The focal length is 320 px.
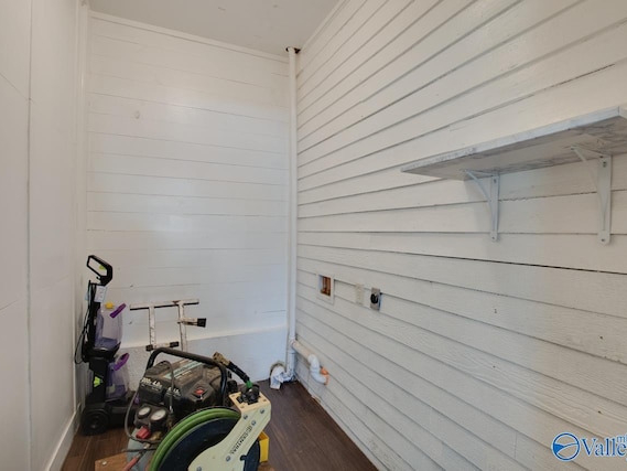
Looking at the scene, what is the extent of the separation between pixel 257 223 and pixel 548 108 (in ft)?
8.42

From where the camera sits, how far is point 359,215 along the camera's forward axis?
225cm

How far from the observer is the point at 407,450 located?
1.78 meters

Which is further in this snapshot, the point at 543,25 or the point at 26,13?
the point at 26,13

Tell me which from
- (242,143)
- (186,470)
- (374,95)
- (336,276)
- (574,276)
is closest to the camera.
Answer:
(574,276)

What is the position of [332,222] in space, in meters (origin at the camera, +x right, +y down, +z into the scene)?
(0.15, -0.11, 2.63)

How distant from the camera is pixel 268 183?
3.29 meters

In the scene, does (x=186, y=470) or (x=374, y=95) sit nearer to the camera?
(x=186, y=470)

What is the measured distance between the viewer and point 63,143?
2.03 metres

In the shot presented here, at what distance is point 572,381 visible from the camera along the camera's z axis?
1.07 m

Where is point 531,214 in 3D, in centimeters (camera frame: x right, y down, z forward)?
(81, -8, 119)

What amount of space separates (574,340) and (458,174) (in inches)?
28.3

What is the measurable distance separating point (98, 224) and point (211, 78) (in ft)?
5.64

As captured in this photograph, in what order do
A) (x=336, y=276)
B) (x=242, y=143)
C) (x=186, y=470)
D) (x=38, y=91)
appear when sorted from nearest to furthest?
(x=186, y=470) → (x=38, y=91) → (x=336, y=276) → (x=242, y=143)

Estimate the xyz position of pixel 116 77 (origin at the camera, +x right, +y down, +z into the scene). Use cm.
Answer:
(-174, -139, 274)

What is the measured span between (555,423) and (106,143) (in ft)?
11.2

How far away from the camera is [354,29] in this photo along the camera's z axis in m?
2.34

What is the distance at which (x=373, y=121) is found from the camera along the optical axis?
210 cm

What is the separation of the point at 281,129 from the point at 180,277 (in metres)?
1.82

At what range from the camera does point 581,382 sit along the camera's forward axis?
1.05 m

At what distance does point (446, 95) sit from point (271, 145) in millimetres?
2090

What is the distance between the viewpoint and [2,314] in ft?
4.01
